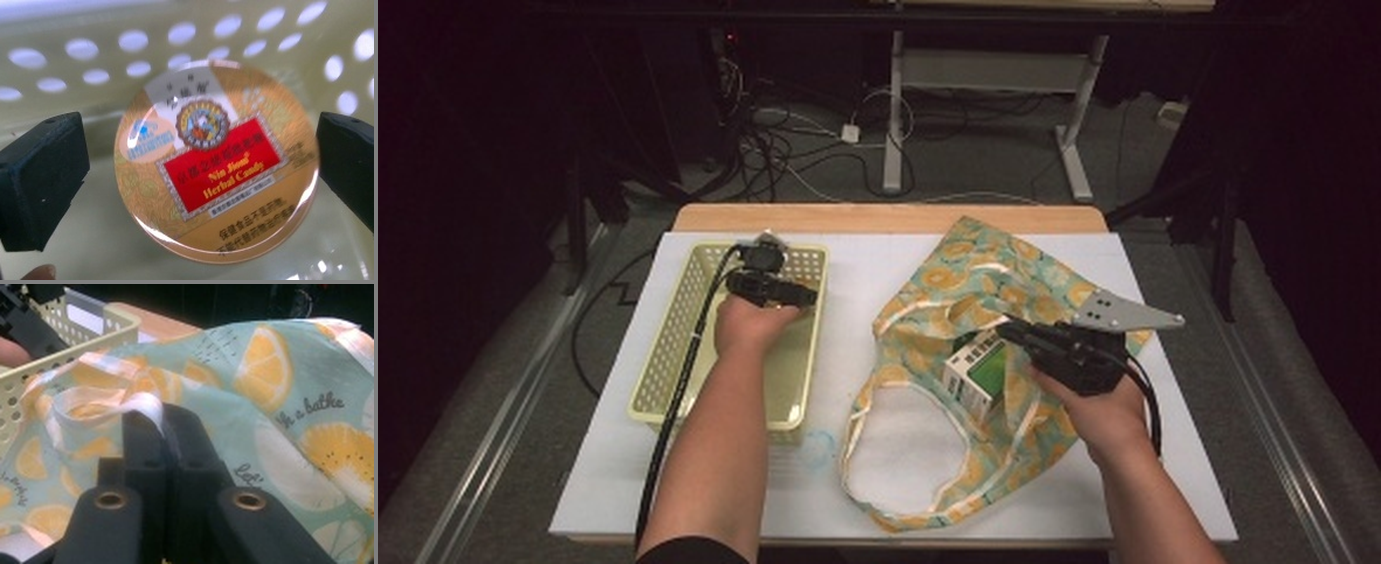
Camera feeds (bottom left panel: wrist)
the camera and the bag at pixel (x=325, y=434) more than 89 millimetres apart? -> Yes
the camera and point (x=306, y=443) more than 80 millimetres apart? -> Yes
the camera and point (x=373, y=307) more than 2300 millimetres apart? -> No
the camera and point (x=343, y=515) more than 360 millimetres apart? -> No
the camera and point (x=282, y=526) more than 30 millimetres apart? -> Yes
